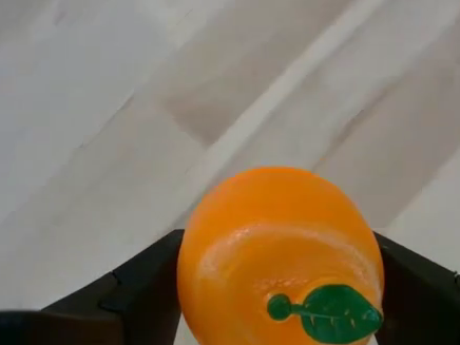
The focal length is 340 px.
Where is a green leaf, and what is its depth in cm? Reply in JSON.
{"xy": [339, 314], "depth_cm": 7.0}
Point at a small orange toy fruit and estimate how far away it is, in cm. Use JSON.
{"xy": [281, 267], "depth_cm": 7.2}
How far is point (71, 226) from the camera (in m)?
0.154
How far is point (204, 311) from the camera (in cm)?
7.5
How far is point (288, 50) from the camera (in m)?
0.170
